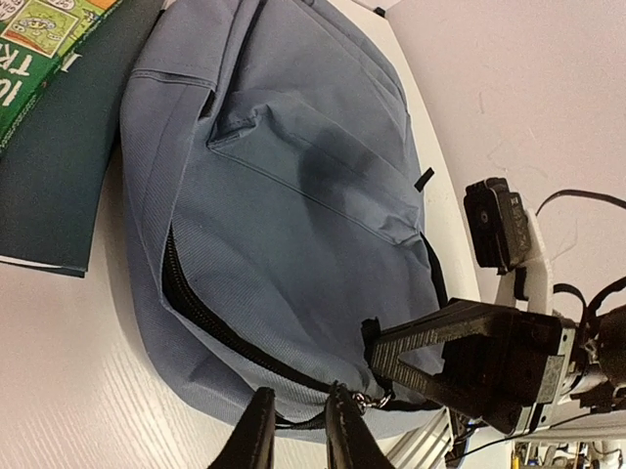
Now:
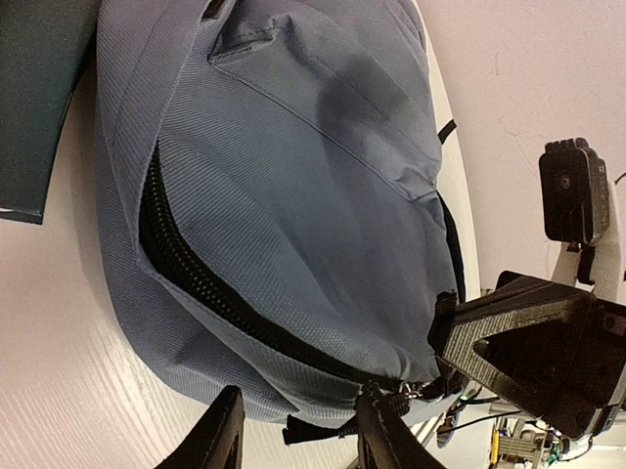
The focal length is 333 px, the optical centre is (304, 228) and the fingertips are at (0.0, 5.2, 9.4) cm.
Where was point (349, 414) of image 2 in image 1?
[313, 414]
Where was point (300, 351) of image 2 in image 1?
[277, 367]
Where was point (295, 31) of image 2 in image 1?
[275, 116]
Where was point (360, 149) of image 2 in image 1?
[342, 205]
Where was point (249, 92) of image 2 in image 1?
[242, 168]
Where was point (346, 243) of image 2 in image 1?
[328, 287]
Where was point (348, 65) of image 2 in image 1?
[322, 137]
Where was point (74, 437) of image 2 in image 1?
[107, 447]
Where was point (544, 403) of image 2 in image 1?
[479, 406]
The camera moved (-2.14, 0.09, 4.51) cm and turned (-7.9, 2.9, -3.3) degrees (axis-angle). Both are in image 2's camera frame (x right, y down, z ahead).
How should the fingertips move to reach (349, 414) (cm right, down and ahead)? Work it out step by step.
Same point in image 1: (313, 414)
Lens distortion: too large to triangulate
Estimated depth ≈ 10.0 cm
Right of the camera ≈ 1.5 cm
Down from the camera ≈ 6.3 cm
From the fingertips = (right, down, depth) − fingertips = (1.5, 6.3, 10.0) − (0.0, 5.2, 9.4) = (1.5, 1.1, 0.6) cm
Between the fingers? maybe
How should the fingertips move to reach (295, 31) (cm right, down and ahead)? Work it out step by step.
Same point in image 1: (275, 116)
Lens distortion: large, but it has little effect on this depth
With the camera's turn undone = (275, 116) rotated by (7.9, -2.9, 3.3) degrees = (264, 59)
Disparity in x = 264 − 295 = -31 px
Pixels from centre = 264 − 304 = -40 px
Depth = (focal length × move right − pixels from centre × move ahead) / disparity = (333 × (-2.14) − (-40) × 4.51) / (-31) = (-712.62 − (-180.4)) / (-31) = -532.22 / (-31) = 17.2 cm
Right of the camera ≈ -0.5 cm
Down from the camera ≈ -11.5 cm
From the fingertips = (right, down, depth) − fingertips = (-0.5, -11.5, 17.2) − (0.0, 5.2, 9.4) = (-0.5, -16.7, 7.8) cm
Between the fingers? no
